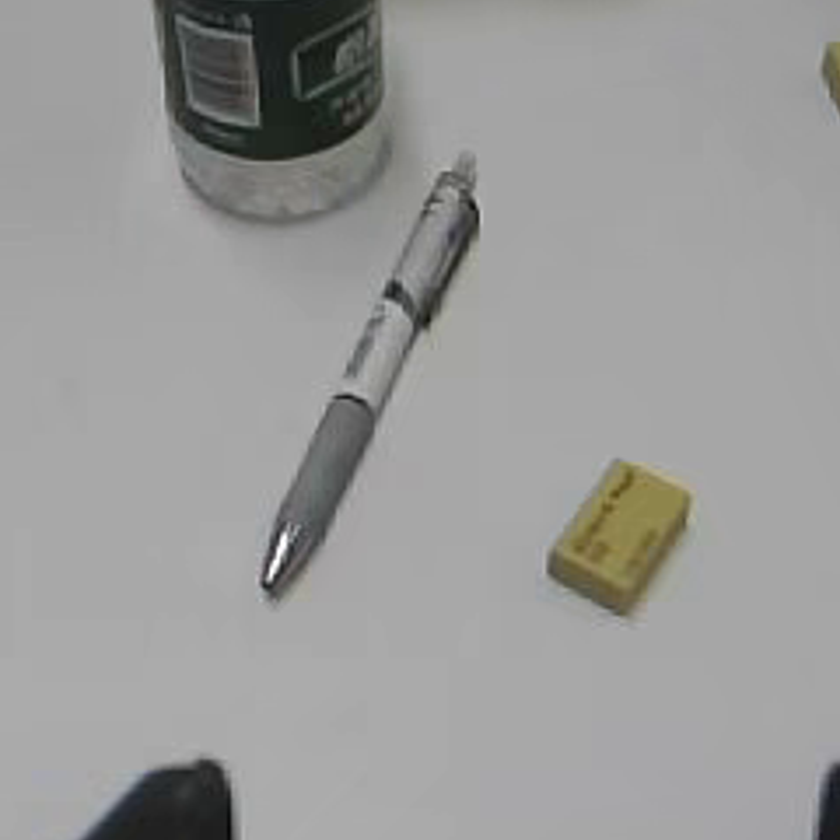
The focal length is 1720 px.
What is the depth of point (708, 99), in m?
0.508
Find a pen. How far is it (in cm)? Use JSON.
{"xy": [365, 379], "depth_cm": 42.9}
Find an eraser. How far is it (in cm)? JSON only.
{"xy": [621, 537], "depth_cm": 40.1}
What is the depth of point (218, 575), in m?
0.404
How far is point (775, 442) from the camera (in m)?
0.432
